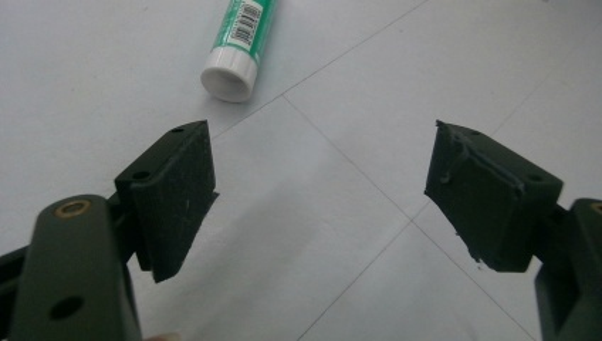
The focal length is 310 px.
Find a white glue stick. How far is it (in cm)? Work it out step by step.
Pixel: (229, 74)
Opposite edges: (216, 41), (261, 54)
Apparent span = √((261 − 216)² + (54 − 41)²) = 47 px
Real span ≈ 2.2 cm
Distance = focal length × real span ÷ apparent span = 310 × 2.2 ÷ 47 = 14.5 cm
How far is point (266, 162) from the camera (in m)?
0.147
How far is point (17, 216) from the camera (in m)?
0.125
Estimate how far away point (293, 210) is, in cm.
13.8
